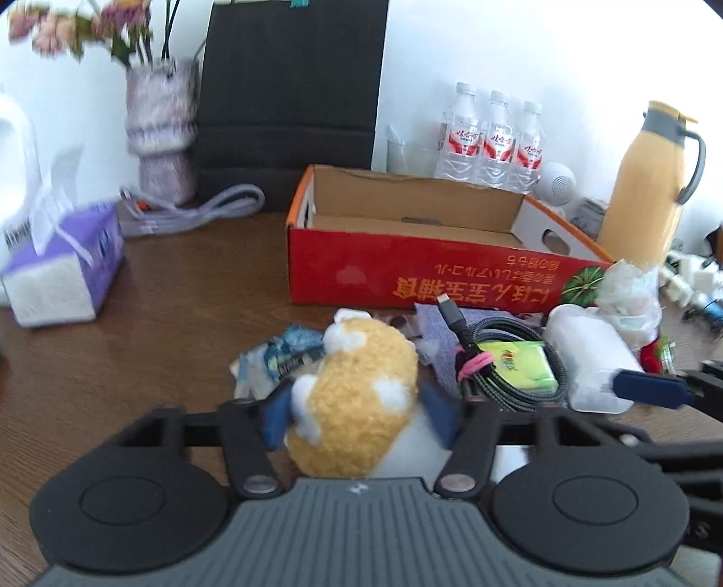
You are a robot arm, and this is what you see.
In this image, the point at 190,257 is behind the point at 136,449 by roughly 11 inches.
Ranking the point at 420,212 and the point at 277,114 by depth, the farther comes out as the point at 420,212.
The z-distance from the camera to the point at 255,441 is 3 inches.
The point at 244,349 has a depth from the camera of 9 inches.
Looking through the camera, the point at 221,262 is about 13 inches away.
